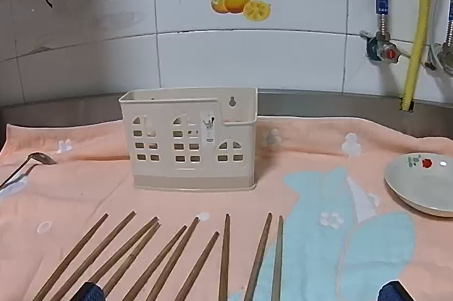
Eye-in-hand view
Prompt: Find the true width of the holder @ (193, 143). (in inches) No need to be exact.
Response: 7 inches

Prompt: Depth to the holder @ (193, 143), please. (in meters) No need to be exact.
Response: 0.46 meters

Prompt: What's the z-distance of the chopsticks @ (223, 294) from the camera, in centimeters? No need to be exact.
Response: 33 centimeters

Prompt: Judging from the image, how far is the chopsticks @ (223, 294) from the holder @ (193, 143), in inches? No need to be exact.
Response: 9 inches

